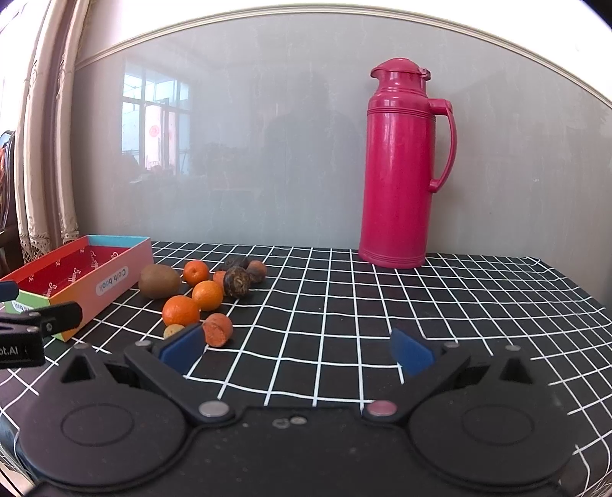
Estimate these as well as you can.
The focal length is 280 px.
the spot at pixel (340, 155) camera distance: 21.4 inches
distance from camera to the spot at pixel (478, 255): 22.4 inches
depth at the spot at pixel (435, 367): 2.8 inches
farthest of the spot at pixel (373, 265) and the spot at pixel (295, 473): the spot at pixel (373, 265)
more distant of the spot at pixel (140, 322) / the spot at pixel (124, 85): the spot at pixel (124, 85)
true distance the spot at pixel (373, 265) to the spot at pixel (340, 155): 9.1 inches
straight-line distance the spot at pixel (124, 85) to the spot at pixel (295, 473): 32.3 inches
